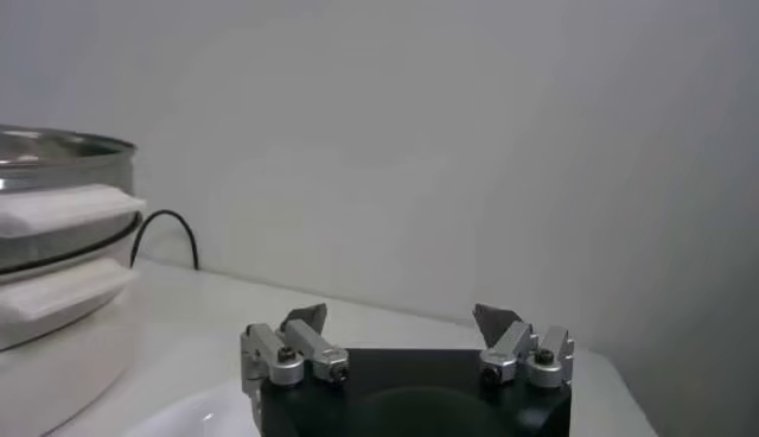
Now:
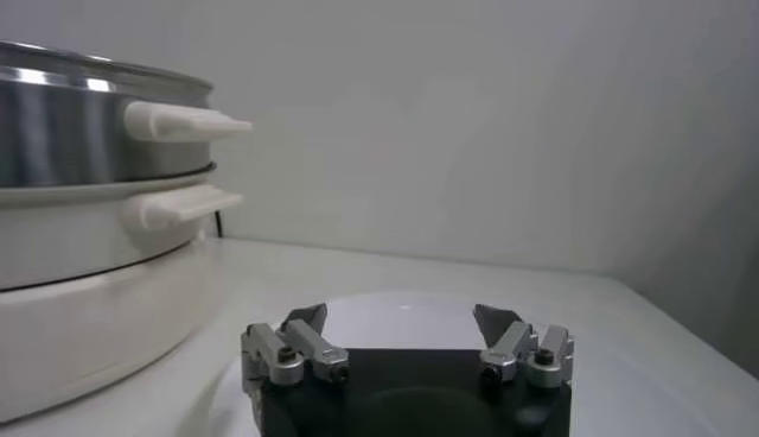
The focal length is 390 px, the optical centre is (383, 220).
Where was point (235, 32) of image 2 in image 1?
[209, 69]
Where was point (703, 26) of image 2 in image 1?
[722, 75]
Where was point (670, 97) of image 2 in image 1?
[678, 155]
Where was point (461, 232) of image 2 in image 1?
[433, 286]
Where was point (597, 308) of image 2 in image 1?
hidden
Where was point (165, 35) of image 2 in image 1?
[146, 70]
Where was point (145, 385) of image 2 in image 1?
out of view
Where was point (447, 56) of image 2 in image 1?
[420, 99]
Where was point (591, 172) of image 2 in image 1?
[579, 234]
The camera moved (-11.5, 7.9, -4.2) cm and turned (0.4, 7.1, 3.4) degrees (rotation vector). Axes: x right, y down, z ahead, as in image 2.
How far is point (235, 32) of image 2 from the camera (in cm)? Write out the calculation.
Same point in image 1: (209, 69)
Lens distortion: small
With the camera's turn undone = (209, 69) rotated by (-0.4, -7.1, -3.4) degrees = (138, 75)
Parallax in x = 138 - 235 = -97 px
Pixels from centre = 138 - 383 = -245 px
Depth = (focal length * move right - pixels from centre * move ahead) / parallax = (390 * (-11.5) - (-245) * (-4.2)) / (-97) = (-4485 - 1029) / (-97) = -5514 / (-97) = 56.8 cm
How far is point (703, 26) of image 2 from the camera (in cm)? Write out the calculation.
Same point in image 1: (722, 75)
Lens distortion: small
With the camera's turn undone = (722, 75) rotated by (-0.4, -7.1, -3.4) degrees = (636, 74)
Parallax in x = 636 - 703 = -67 px
Pixels from centre = 636 - 383 = 253 px
Depth = (focal length * move right - pixels from centre * move ahead) / parallax = (390 * (-11.5) - 253 * (-4.2)) / (-67) = (-4485 - (-1062.6)) / (-67) = -3422.4 / (-67) = 51.1 cm
